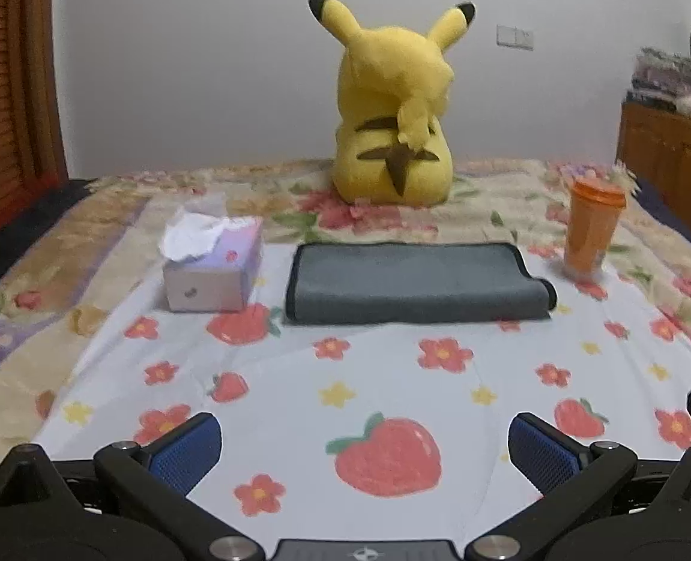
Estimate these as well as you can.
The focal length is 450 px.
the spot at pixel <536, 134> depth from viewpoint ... 1774 mm
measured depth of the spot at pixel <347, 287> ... 481 mm
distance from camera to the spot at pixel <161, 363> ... 391 mm
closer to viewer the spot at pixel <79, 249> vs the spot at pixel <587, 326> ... the spot at pixel <587, 326>
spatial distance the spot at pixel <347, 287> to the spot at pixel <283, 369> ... 129 mm
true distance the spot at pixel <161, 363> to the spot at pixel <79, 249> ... 363 mm
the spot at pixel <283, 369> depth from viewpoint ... 390 mm
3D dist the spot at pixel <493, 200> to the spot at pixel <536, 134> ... 1140 mm
